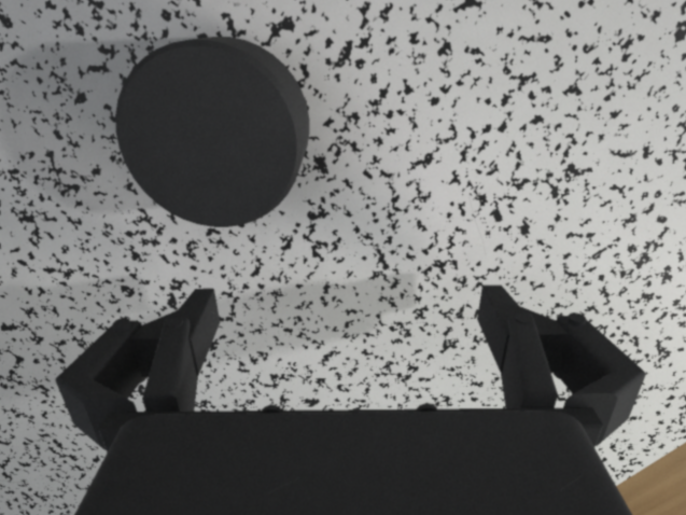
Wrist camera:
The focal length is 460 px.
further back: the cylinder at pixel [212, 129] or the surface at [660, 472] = surface at [660, 472]
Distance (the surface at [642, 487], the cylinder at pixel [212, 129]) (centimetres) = 25.2
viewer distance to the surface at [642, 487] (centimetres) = 22.3
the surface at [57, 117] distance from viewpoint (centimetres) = 14.5
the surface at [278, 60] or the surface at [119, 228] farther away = surface at [119, 228]
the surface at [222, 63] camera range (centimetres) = 11.2
